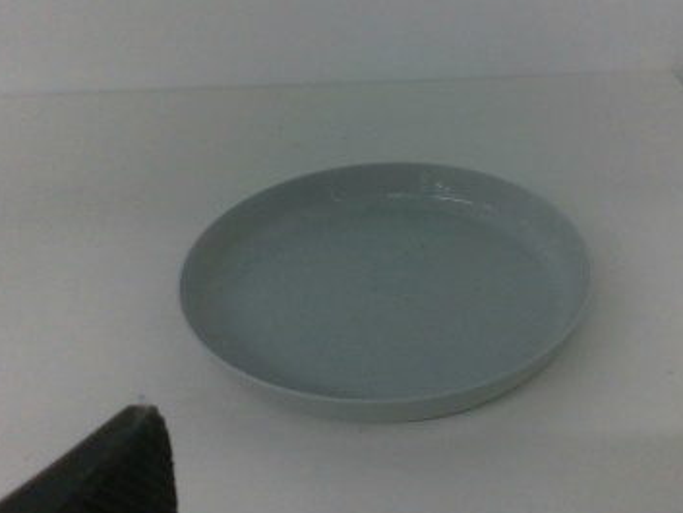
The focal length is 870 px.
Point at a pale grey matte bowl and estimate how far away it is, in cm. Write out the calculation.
Pixel: (386, 281)
Edges: (180, 292), (587, 292)
Size in the image = 587 - 180 = 407 px
Physical size ≈ 17.9 cm
Depth = focal length * physical size / size in the image = 870 * 17.9 / 407 = 38.3 cm
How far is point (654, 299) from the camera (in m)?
0.400
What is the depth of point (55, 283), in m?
0.423
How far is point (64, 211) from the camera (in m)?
0.480
